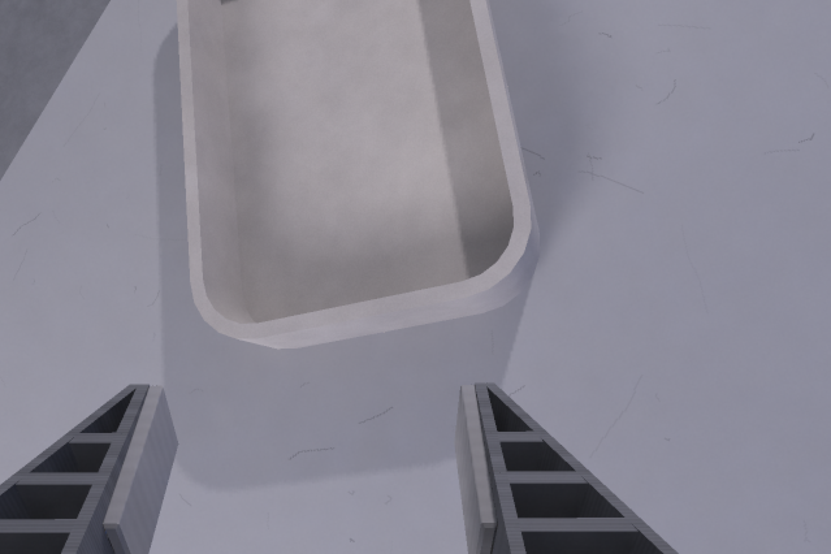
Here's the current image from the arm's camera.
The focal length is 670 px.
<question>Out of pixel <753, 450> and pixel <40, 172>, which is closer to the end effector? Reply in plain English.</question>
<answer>In the comparison of pixel <753, 450> and pixel <40, 172>, the gripper's nearest is pixel <753, 450>.</answer>
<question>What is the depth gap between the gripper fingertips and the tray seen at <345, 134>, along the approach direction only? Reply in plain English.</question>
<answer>The approach depth from the fingertips to the tray seen at <345, 134> is about 9.7 in.</answer>
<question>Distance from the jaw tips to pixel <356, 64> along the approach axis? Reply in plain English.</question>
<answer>Moving straight along its axis, the tool tip reaches the level of pixel <356, 64> after 10.9 in.</answer>
